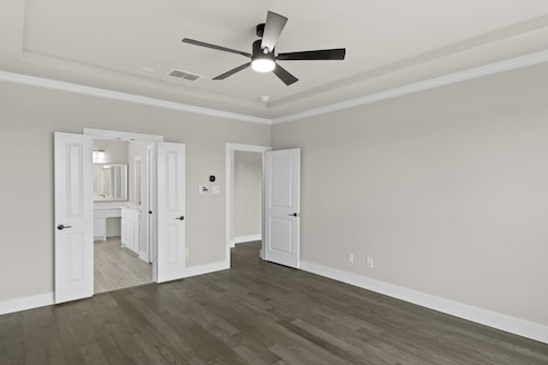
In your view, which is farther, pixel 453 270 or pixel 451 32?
pixel 453 270

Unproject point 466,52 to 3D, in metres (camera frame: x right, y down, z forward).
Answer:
(1.88, -1.27, 3.22)

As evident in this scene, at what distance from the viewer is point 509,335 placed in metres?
3.32

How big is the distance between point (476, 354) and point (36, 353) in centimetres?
396

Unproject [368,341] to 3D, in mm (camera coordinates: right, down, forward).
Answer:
(915, 1553, 3131)

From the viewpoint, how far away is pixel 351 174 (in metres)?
4.94

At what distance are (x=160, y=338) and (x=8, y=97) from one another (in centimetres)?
326

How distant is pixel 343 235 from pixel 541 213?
2.43 metres

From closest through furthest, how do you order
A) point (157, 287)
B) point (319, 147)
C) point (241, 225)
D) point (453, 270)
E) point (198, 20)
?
1. point (198, 20)
2. point (453, 270)
3. point (157, 287)
4. point (319, 147)
5. point (241, 225)

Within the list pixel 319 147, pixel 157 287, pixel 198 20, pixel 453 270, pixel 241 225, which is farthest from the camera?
pixel 241 225

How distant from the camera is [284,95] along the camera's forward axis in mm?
4979

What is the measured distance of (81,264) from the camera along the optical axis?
13.4 feet

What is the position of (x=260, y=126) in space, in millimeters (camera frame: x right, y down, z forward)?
(-279, -1088, 6204)

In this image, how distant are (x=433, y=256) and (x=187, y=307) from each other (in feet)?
10.2

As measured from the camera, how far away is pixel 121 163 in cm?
846

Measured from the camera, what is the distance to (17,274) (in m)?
3.67

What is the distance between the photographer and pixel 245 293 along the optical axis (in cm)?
440

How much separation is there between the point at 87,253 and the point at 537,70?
5.53 m

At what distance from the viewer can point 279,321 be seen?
353 cm

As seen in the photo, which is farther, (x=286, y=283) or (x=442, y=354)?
(x=286, y=283)

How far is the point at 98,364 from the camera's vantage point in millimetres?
2631

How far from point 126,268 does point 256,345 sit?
3460mm
